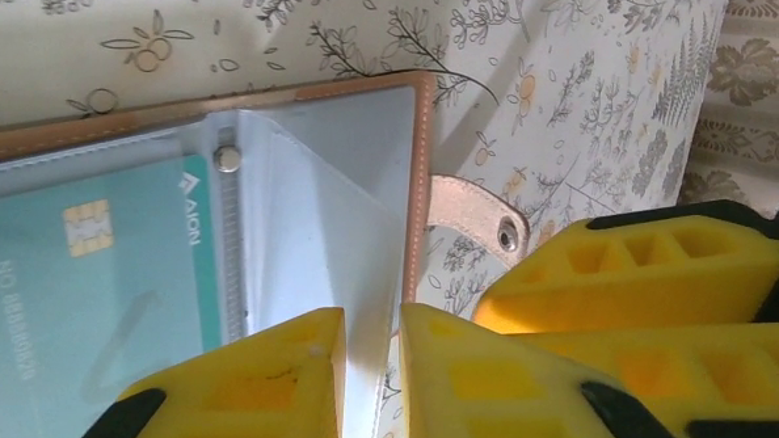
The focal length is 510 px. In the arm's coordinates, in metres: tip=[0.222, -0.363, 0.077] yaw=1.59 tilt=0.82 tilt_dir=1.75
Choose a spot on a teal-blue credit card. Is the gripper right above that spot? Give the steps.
Teal-blue credit card: pixel (78, 286)
Going straight down, the gripper lands at: (210, 228)
Gap right in the picture: about -0.032 m
Gap up in the picture: about -0.001 m
Picture right, in the arm's axes = (cos(yaw), sin(yaw)) = (cos(1.59), sin(1.59)) = (-0.019, 1.000)
Picture up, in the arm's axes = (-sin(yaw), cos(yaw)) = (-1.000, -0.019)
Move = gap right * picture right + gap up * picture up = -0.032 * (-0.019, 1.000) + (-0.001) * (-1.000, -0.019) = (0.002, -0.032) m
New position = tip + move = (0.222, -0.363) + (0.002, -0.032) = (0.224, -0.395) m
Length of the move = sqrt(0.002^2 + (-0.032)^2) = 0.032 m
Lined up (within 0.02 m)? 0.032 >= 0.02, so no
